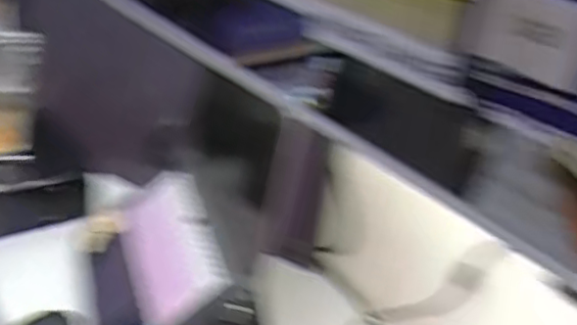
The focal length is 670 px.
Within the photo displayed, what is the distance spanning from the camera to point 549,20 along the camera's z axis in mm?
314

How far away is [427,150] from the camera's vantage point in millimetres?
538

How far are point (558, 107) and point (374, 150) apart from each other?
0.174 metres

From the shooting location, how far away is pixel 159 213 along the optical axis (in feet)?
3.048

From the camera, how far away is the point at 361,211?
0.964 metres

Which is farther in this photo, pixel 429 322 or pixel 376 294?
pixel 376 294

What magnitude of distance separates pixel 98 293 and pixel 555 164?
60.7cm

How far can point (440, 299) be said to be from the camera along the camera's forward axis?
0.865 metres

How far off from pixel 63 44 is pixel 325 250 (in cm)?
59.5

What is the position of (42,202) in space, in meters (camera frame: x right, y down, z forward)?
(-0.388, 0.064, 1.054)

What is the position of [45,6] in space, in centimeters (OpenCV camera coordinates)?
(-43.3, -27.7, 119.5)

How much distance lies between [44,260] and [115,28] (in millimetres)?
404

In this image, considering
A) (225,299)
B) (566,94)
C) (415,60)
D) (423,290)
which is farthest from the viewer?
(423,290)

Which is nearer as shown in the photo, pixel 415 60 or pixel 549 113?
pixel 549 113

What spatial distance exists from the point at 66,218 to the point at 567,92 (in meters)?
0.882

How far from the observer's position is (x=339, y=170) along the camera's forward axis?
91.8 centimetres

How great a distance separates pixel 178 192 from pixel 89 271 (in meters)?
0.169

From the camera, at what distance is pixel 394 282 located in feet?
3.389

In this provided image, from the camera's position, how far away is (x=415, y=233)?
0.929m

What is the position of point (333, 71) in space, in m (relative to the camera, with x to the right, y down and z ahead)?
(0.037, -0.076, 0.556)

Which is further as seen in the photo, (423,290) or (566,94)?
(423,290)

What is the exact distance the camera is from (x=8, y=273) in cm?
95.9

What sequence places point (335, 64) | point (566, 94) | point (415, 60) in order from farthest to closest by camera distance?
point (335, 64), point (415, 60), point (566, 94)
